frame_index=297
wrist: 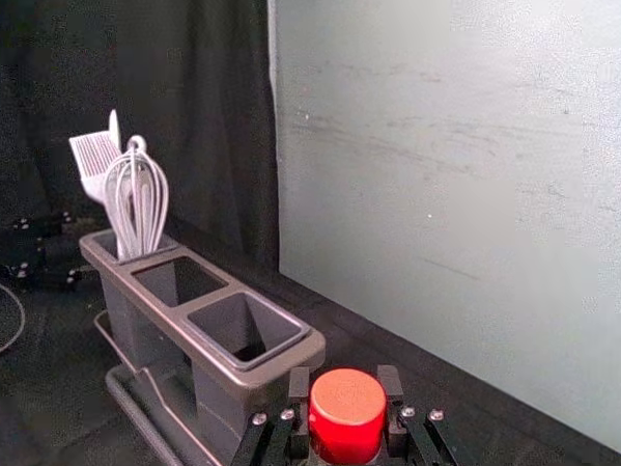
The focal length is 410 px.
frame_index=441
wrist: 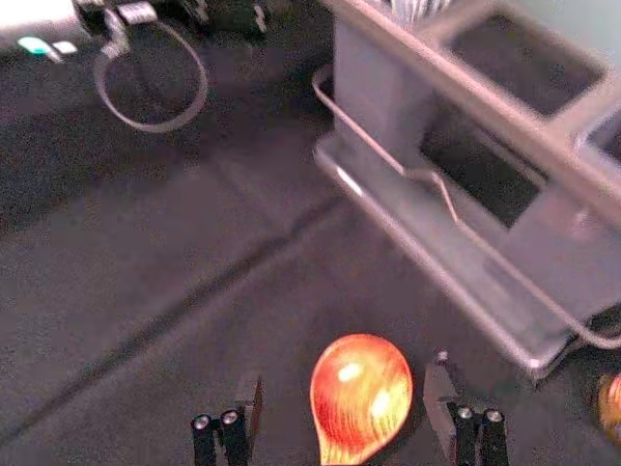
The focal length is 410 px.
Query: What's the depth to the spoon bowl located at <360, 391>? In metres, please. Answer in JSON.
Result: {"result_m": 0.253}
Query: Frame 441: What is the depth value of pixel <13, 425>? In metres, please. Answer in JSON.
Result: {"result_m": 0.272}
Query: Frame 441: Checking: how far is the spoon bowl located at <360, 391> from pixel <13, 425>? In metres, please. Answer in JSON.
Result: {"result_m": 0.230}
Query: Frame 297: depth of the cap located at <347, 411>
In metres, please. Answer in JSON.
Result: {"result_m": 0.136}
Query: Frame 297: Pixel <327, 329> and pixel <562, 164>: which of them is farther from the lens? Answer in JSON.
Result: {"result": "pixel <562, 164>"}
